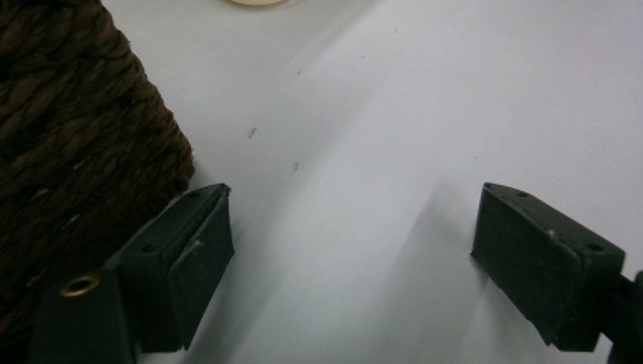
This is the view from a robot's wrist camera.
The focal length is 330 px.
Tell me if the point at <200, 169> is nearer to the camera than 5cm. no
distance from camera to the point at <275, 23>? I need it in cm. 15.2
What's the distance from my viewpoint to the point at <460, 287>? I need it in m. 0.095
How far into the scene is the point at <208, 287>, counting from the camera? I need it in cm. 7.5
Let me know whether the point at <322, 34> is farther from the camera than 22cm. no
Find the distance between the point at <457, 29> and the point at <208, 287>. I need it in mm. 152
